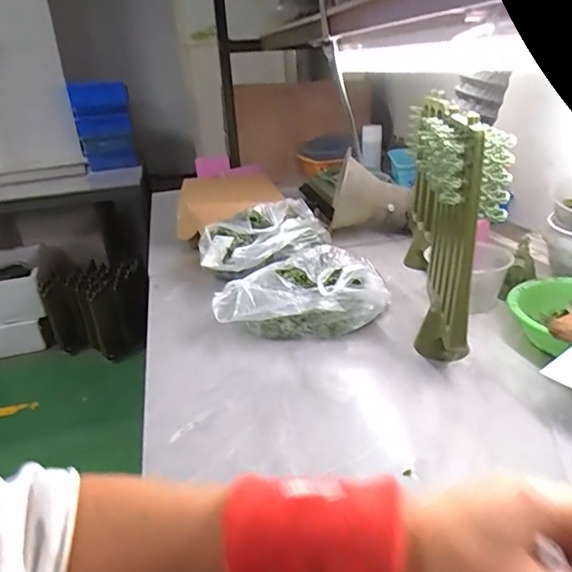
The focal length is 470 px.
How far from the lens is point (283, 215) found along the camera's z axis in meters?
1.013

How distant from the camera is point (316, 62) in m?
1.951

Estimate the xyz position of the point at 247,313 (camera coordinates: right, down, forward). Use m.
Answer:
(-0.060, 0.043, 0.733)

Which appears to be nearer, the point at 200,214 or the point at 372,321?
the point at 372,321

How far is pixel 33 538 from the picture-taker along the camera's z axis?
24.7 centimetres

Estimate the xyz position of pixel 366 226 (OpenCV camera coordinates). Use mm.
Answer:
(195, -142, 1123)

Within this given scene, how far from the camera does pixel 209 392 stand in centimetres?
66.2

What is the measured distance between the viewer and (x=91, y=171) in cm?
222.4

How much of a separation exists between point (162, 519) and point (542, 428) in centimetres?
48.3

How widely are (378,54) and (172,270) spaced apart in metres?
0.647

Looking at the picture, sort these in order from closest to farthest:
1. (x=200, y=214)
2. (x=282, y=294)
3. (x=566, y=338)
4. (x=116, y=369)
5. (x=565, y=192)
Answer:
(x=566, y=338)
(x=282, y=294)
(x=565, y=192)
(x=200, y=214)
(x=116, y=369)

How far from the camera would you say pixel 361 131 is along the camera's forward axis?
1.565 meters

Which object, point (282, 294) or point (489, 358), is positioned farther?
point (282, 294)

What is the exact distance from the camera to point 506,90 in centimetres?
99.4

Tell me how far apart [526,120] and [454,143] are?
0.682 meters

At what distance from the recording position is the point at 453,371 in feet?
2.171

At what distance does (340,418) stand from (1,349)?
212.4 cm

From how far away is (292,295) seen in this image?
2.468 feet

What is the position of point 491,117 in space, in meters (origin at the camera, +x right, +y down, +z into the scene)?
(0.433, -0.356, 0.986)

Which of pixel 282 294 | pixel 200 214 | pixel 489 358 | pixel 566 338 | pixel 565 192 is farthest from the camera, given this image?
pixel 200 214

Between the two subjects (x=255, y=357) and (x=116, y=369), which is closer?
(x=255, y=357)

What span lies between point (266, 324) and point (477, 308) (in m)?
0.363

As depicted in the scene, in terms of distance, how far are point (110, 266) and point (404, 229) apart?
149.3cm
